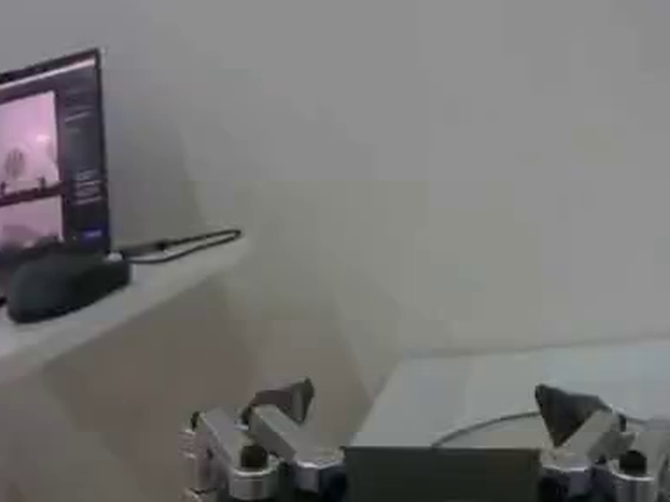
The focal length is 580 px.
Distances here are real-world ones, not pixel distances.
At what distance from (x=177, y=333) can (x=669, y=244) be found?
70.2 cm

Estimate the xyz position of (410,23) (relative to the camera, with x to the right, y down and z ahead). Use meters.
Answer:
(0.090, -0.268, 0.673)

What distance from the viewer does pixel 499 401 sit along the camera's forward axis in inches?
23.62

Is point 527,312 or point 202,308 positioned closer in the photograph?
point 527,312

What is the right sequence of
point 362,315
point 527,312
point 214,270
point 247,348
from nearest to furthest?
point 214,270 < point 527,312 < point 362,315 < point 247,348

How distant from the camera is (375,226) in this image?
75.2 cm

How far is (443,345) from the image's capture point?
2.475ft

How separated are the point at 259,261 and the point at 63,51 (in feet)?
1.345

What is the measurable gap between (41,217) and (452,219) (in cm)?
50.1

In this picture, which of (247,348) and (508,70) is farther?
(247,348)

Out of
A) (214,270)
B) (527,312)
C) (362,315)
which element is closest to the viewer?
(214,270)

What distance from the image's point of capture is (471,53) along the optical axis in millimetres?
655

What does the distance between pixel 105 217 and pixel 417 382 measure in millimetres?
413

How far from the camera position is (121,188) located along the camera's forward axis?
0.884m

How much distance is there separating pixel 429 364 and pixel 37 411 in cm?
75.5

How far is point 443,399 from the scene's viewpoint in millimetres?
635

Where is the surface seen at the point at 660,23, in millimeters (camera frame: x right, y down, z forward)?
(345, -242, 575)

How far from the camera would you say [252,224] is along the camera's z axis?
0.819m

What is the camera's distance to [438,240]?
0.725m

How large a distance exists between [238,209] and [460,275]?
12.63 inches

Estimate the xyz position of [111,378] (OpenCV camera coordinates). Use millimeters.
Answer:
(-366, 212, 999)

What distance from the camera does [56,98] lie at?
2.433ft

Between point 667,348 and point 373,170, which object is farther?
point 373,170
